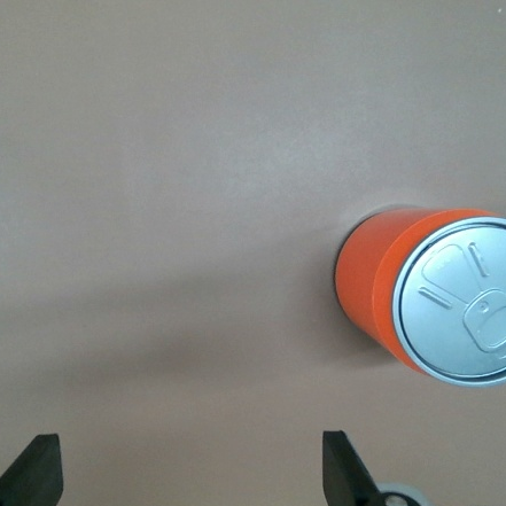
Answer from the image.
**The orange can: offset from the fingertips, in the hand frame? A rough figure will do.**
238 mm right, 18 mm up, 253 mm forward.

